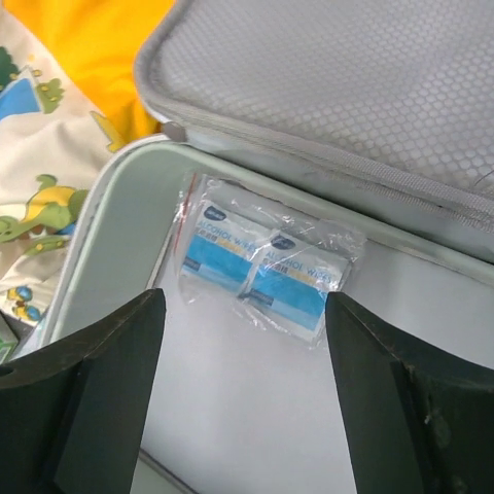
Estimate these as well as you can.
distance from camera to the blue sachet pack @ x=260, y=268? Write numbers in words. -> Two hundred forty-five millimetres.
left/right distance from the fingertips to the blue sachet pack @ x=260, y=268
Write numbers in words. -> Nine millimetres to the right.
